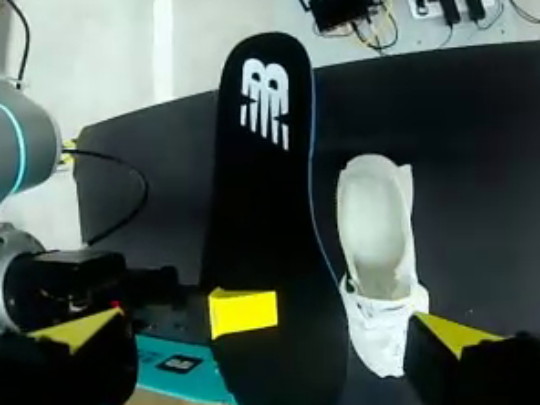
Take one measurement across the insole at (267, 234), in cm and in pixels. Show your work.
Actual span ≈ 6.5 cm
Endpoints: (205, 243), (314, 229)
Span in pixels = √((314 - 205)² + (243 - 229)²) = 110 px
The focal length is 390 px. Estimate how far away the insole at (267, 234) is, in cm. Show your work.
Distance from the camera = focal length · actual span / span in pixels = 390 · 6.5 / 110 = 23.0 cm
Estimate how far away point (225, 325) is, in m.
0.20
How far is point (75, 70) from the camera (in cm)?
178.2
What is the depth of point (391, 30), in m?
1.08
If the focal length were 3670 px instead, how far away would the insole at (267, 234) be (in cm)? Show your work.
Distance from the camera = focal length · actual span / span in pixels = 3670 · 6.5 / 110 = 216.9 cm
